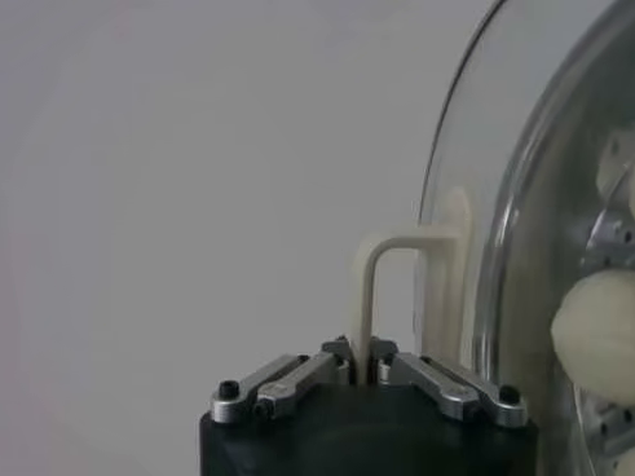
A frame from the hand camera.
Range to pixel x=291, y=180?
48 centimeters.
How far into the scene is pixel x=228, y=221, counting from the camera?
49 centimeters.
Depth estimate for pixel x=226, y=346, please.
51 centimeters.
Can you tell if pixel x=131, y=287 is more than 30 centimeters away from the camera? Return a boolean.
True
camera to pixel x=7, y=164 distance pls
51 centimeters.
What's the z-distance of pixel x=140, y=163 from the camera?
50 centimeters.
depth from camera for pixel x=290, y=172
48 centimeters.
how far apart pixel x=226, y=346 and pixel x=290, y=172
22 centimeters.
